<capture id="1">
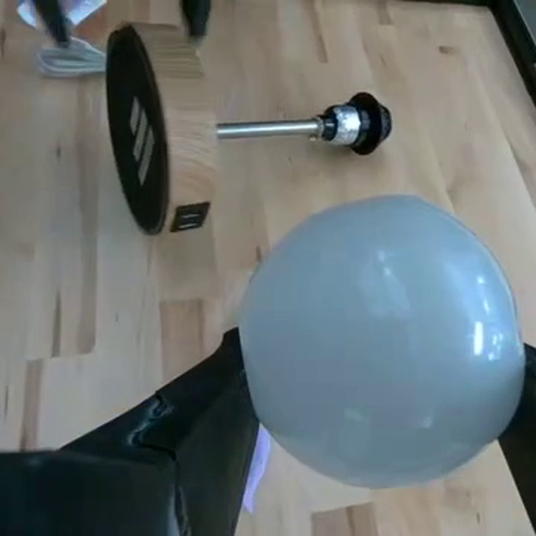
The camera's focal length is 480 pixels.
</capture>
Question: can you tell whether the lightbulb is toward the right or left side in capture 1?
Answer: right

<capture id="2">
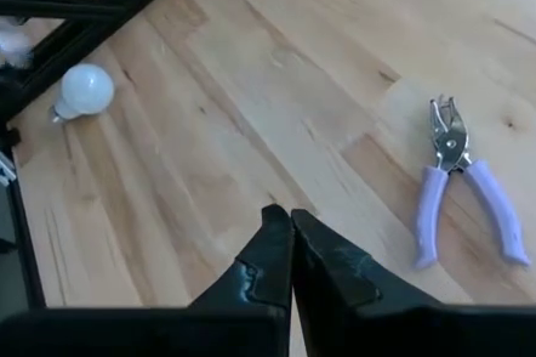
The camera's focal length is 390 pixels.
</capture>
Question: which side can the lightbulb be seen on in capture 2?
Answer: left

